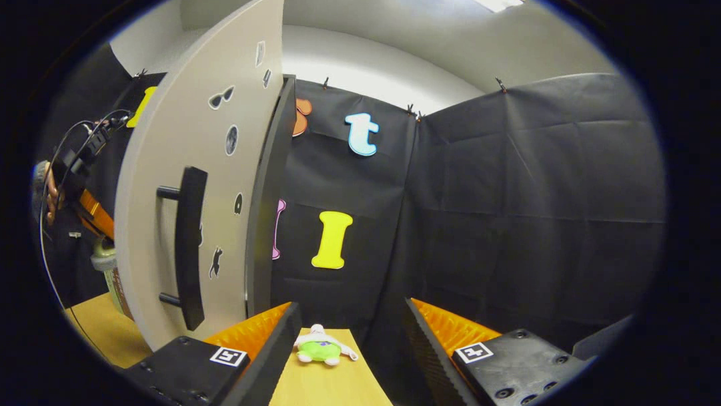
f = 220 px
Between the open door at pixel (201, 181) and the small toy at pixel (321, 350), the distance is 24.4 inches.
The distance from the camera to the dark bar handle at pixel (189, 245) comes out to 4.2 inches.
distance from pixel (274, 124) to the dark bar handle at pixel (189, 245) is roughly 16.4 inches
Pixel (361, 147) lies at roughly 41.8 inches from the camera.
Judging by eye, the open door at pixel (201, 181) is 4.6 inches from the camera.
